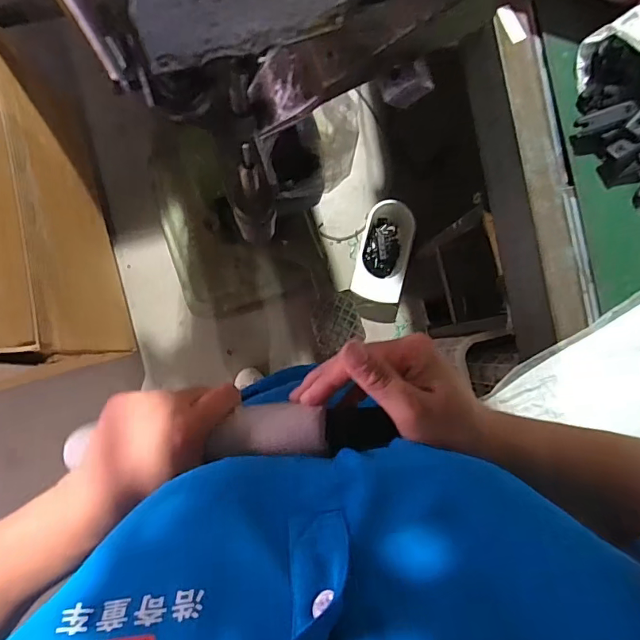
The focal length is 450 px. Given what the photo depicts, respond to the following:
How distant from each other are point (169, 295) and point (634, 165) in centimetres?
117.3

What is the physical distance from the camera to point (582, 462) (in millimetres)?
296

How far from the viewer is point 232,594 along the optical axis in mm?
190

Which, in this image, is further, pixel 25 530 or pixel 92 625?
pixel 25 530

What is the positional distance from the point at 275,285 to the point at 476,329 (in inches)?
22.91

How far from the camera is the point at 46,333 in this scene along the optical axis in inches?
30.92

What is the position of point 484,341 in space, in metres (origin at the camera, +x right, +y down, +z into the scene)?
(0.384, 0.049, 1.050)

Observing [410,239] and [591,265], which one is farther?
[410,239]

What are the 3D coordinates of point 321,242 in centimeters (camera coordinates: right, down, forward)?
(0.4, -23.7, 138.1)

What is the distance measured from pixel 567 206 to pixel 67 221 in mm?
933

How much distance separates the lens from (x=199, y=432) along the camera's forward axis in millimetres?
300

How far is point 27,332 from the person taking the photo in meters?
0.73

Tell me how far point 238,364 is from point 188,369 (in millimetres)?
154

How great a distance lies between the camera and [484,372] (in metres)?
1.07

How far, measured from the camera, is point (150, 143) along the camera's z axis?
133.5 centimetres

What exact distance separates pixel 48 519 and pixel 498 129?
660 millimetres

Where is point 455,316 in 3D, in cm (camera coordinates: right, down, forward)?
(37.4, -1.0, 124.7)

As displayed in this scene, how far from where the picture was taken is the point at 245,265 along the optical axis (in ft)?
4.32

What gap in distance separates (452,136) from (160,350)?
3.861 feet

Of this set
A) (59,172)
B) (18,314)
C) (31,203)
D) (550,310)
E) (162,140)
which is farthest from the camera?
(162,140)

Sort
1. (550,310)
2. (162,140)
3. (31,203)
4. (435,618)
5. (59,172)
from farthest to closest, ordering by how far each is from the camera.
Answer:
(162,140) > (59,172) > (31,203) > (550,310) > (435,618)

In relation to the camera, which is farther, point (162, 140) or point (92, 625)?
point (162, 140)

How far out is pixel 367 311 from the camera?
1.46 meters
